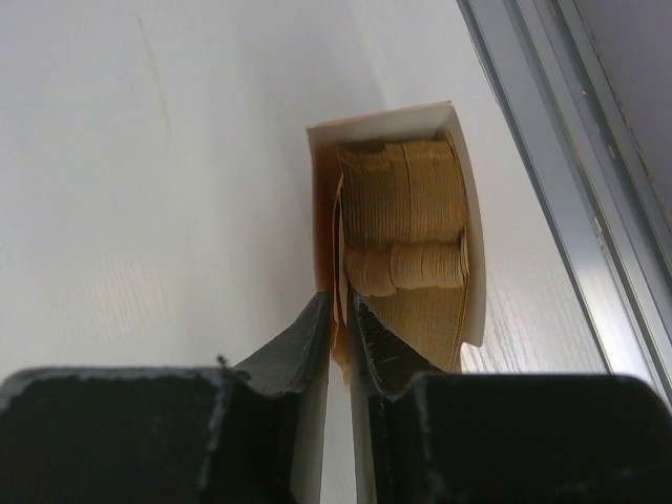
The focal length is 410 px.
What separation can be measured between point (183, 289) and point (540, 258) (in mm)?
239

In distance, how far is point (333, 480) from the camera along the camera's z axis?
0.872 feet

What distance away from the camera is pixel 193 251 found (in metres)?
0.29

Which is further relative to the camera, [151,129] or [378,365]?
[151,129]

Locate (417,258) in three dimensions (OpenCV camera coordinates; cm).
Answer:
(2.9, 0.2, 15.3)

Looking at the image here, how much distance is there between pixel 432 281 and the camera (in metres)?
0.16

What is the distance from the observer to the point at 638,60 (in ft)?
0.82

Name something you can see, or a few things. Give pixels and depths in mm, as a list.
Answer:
- foremost coffee filter (336, 253): 155 mm
- metal frame rail (546, 158): 268 mm

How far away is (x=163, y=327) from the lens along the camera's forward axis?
0.957 feet

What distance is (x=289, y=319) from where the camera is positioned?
0.904 ft

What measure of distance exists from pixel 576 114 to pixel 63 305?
1.281ft

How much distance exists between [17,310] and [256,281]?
19.8cm

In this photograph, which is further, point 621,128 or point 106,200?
point 106,200

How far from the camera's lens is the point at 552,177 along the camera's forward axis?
267mm

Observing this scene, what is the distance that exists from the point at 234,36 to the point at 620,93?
0.27 m

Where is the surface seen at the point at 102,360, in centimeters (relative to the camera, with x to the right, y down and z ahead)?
(-17.5, 7.8, 29.9)

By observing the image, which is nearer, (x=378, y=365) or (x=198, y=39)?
(x=378, y=365)

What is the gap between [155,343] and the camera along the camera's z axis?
11.49 inches
